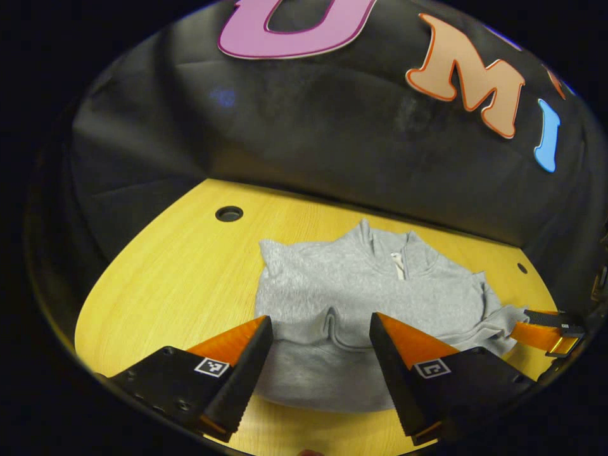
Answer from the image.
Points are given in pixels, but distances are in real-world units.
Q: Distance from the spot at pixel [218, 307] to the spot at pixel [263, 149]? A rough figure will do.
A: 315mm
Q: How far are the spot at pixel [409, 232] and the grey garment at [363, 304] from each other? A rough figure will do.
A: 210mm
Q: How far is the grey garment at [363, 304] from me, looking through this camera? A rough figure will do.
A: 213mm
Q: Given the spot at pixel [218, 307] and the spot at pixel [263, 149], return the one farther from the camera.
A: The spot at pixel [263, 149]
